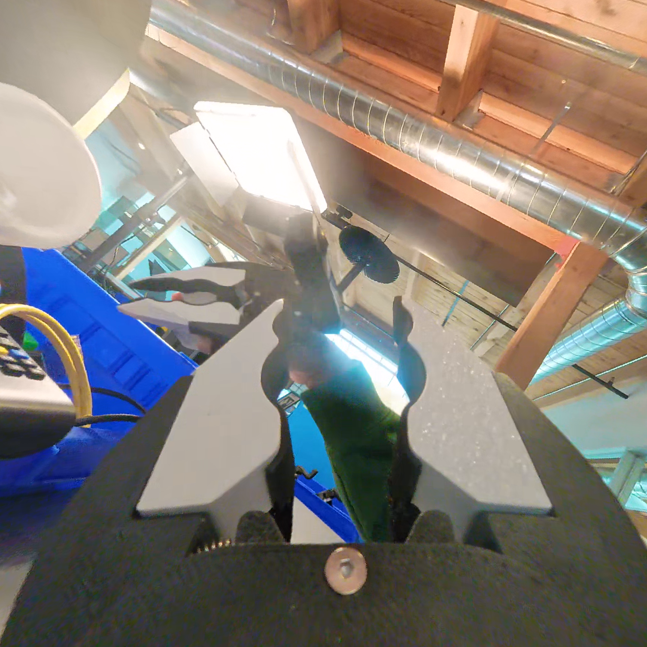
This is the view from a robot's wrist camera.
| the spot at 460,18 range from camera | 182.0 cm. |
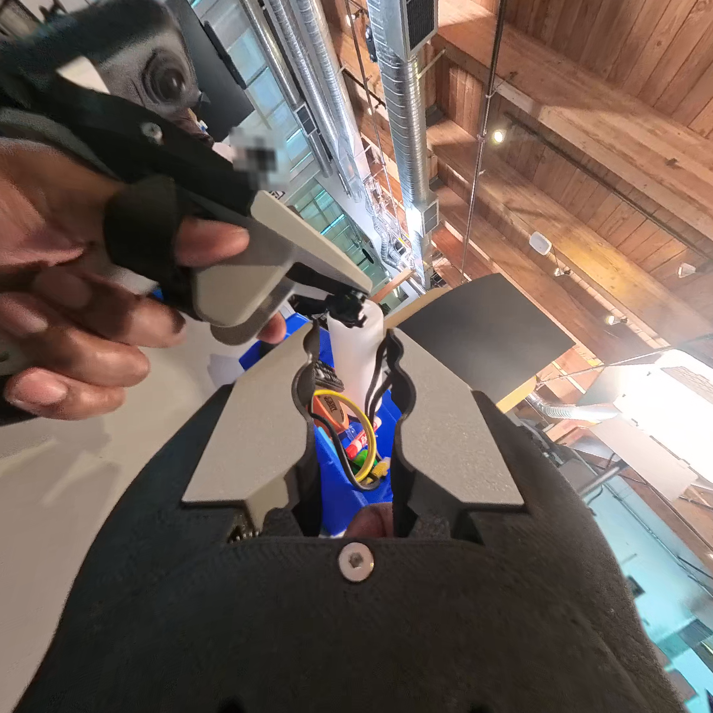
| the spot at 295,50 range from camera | 450.1 cm. |
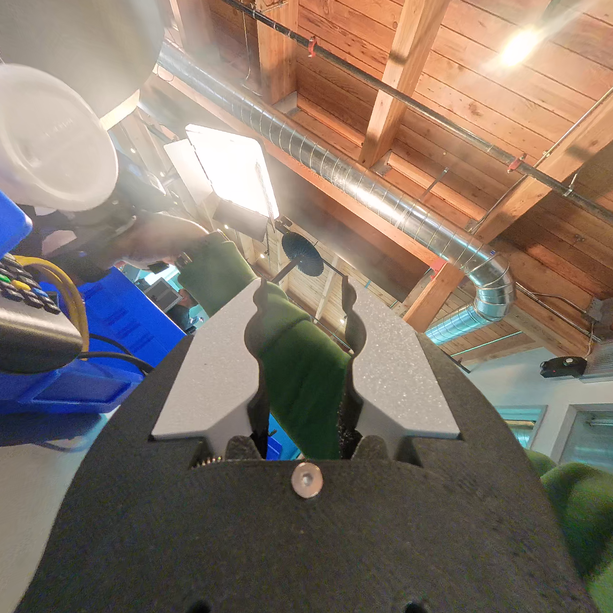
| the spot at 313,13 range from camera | 215.5 cm. |
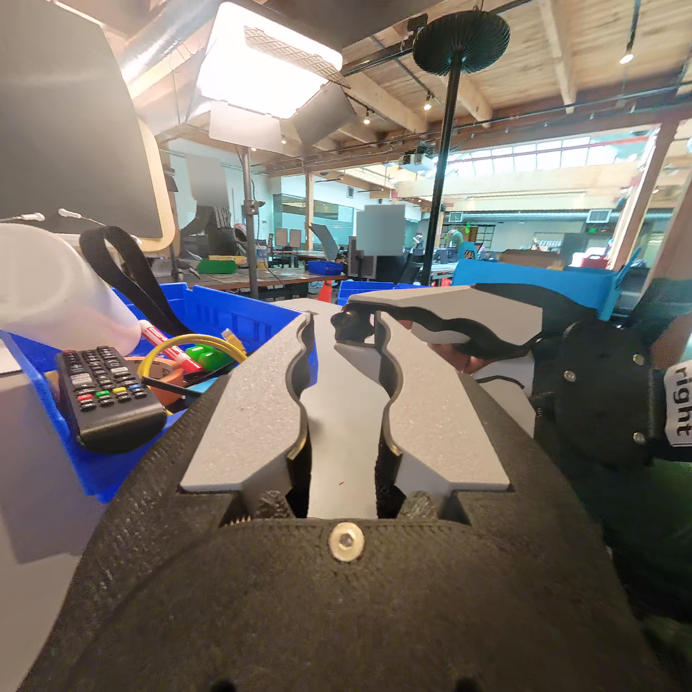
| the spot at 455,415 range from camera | 7.9 cm. |
